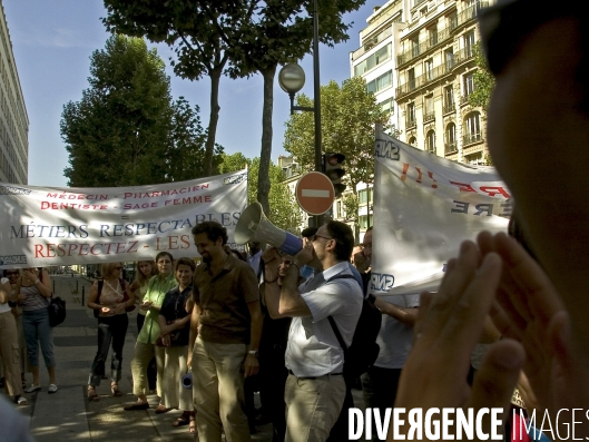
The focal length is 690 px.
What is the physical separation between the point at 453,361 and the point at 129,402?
7.73 metres

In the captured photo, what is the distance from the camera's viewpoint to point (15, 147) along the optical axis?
238 ft

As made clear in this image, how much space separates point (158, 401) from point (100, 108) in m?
28.1

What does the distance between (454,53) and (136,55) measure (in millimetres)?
33456

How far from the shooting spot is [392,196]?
119 inches

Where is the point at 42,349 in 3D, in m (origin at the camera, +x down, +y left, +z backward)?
(1.50, 2.94, -8.10)

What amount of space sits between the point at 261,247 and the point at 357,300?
495cm

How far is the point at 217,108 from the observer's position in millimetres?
14148

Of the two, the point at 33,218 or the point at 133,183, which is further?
the point at 133,183

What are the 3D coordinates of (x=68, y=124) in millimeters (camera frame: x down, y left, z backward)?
(-4936, 11514, -35318)

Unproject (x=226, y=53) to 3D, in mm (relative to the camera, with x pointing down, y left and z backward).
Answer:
(-3319, 1349, -13731)

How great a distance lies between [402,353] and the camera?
428 centimetres

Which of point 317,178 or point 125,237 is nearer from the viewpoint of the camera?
point 125,237

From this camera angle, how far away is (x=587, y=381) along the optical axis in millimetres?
623

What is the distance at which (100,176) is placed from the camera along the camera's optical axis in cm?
3423

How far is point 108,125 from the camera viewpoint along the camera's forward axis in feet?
111

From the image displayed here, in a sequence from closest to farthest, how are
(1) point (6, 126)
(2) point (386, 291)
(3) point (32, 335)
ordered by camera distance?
(2) point (386, 291)
(3) point (32, 335)
(1) point (6, 126)

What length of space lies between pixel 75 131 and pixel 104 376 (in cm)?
2874

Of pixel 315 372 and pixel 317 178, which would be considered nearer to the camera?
pixel 315 372

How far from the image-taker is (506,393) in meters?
0.58

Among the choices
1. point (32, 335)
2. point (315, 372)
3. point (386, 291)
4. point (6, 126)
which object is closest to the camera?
point (386, 291)

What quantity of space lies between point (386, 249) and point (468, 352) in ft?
7.22

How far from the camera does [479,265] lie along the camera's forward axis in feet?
1.92
